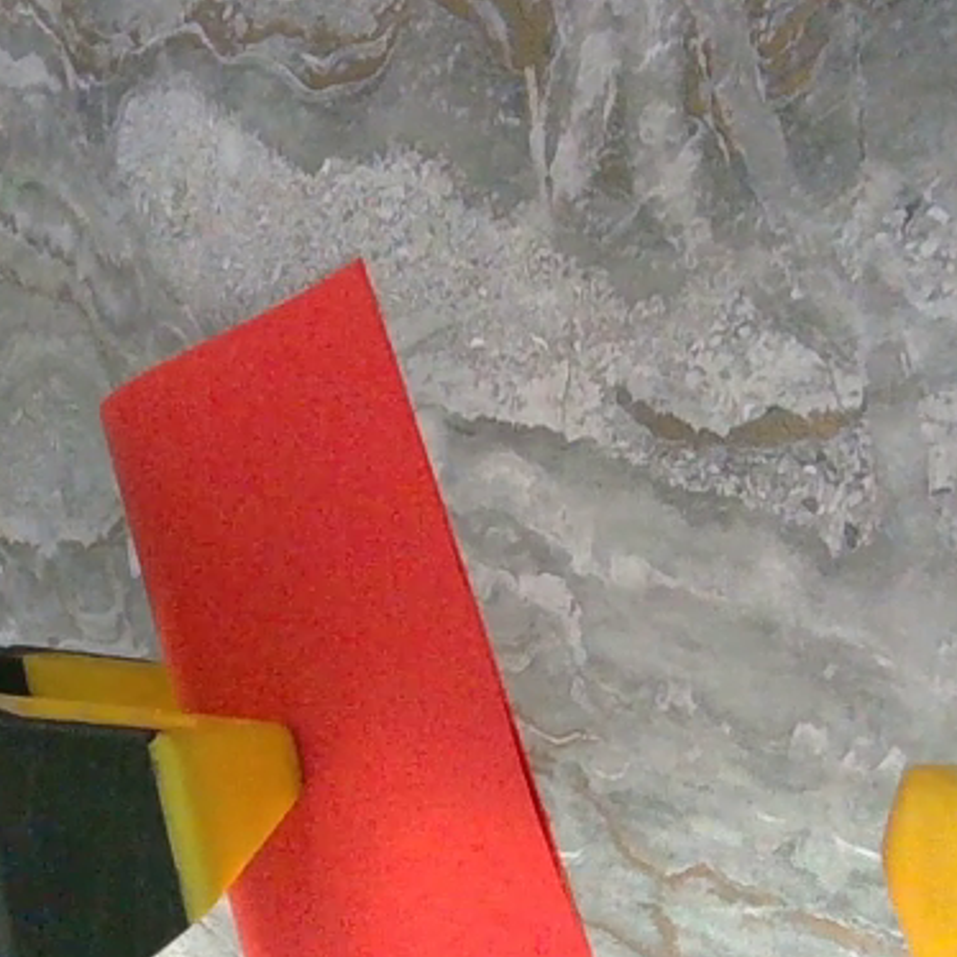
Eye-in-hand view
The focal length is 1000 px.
alignment offset from the gripper's centerline to the red paper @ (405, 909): 2 millimeters right, 99 millimeters down.
the red paper camera distance: 201 millimeters.
